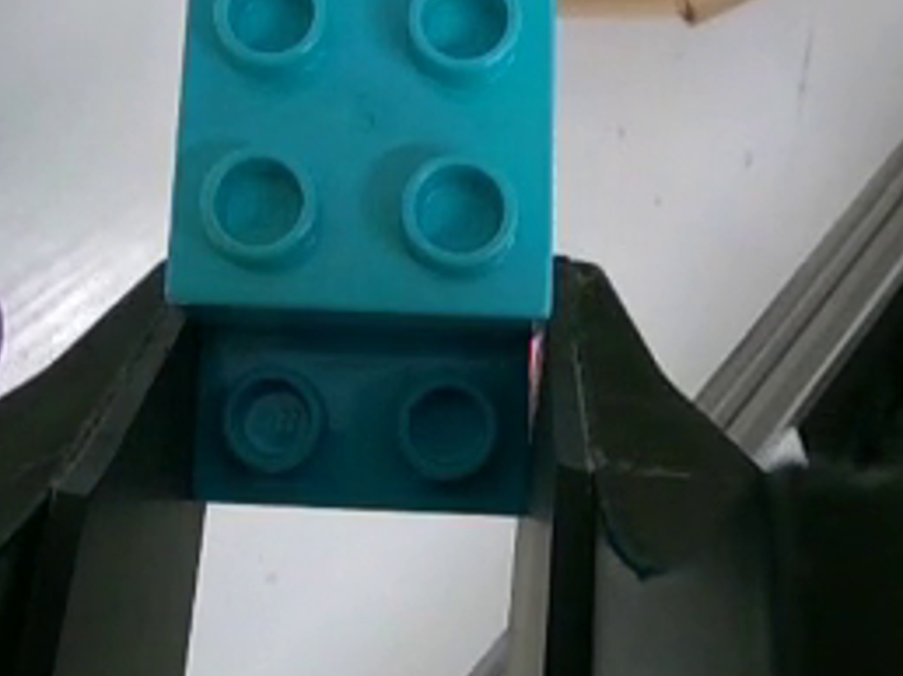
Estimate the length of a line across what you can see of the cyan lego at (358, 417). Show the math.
Physical size ≈ 2.4 cm
Opposite edges: (201, 412), (527, 423)
Apparent size = sqrt((527 - 201)^2 + (423 - 412)^2) = 326 px
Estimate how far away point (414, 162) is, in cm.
11.4
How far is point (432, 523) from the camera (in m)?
0.43
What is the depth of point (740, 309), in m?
0.54
